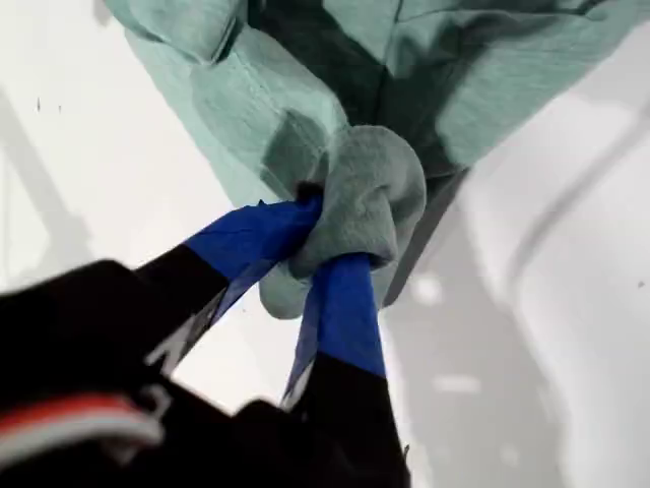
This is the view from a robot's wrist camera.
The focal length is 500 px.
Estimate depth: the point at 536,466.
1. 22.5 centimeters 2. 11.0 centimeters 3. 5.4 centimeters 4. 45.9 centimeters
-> 1. 22.5 centimeters
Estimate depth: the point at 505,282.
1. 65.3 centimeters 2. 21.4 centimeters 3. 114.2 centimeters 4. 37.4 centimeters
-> 2. 21.4 centimeters
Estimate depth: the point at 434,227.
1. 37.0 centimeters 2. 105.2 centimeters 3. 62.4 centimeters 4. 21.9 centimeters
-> 4. 21.9 centimeters
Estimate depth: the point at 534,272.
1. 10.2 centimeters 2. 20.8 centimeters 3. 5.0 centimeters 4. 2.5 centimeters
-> 2. 20.8 centimeters
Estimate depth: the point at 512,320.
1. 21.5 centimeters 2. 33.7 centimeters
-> 1. 21.5 centimeters
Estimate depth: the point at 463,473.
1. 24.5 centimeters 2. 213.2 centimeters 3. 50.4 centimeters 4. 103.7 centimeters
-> 1. 24.5 centimeters
